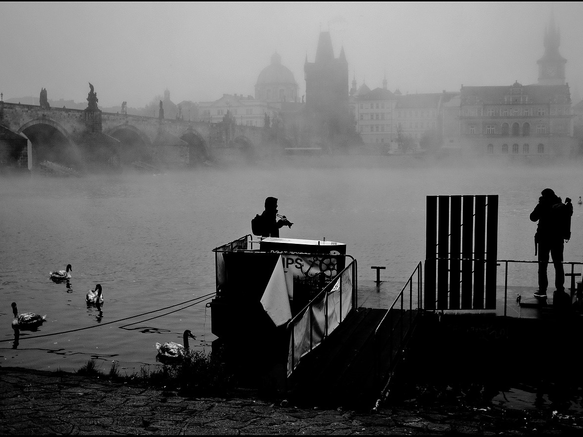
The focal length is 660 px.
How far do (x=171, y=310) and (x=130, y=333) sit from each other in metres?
1.52

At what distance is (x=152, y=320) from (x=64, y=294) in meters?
3.29

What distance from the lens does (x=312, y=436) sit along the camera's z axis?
502 cm

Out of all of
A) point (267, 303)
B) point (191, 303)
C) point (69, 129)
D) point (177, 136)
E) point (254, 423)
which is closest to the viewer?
point (254, 423)

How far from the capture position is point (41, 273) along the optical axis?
15.6 m

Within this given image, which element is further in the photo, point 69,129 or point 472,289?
point 69,129

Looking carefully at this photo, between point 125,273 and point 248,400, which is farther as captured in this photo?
point 125,273

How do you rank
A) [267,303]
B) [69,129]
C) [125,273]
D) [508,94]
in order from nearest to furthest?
[267,303]
[125,273]
[69,129]
[508,94]

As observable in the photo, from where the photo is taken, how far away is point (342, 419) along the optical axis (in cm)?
539

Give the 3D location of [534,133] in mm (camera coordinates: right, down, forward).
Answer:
(26394, -9208, 71209)

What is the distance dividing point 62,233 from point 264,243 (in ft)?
50.0

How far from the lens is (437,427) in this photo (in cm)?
537

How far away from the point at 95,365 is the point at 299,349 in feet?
10.5

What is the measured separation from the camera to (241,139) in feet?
236

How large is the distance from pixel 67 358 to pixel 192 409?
3636 millimetres

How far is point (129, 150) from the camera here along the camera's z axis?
182 feet

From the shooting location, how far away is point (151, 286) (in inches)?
542

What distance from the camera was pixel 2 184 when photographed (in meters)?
36.8

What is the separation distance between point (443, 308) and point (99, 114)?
4304 cm

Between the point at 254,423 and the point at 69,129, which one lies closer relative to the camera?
the point at 254,423

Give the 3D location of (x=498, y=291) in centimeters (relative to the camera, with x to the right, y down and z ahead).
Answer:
(290, 103, 916)

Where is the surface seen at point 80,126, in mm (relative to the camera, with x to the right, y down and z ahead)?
(-14693, -6386, 46180)

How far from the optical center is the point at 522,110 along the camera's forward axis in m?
71.8
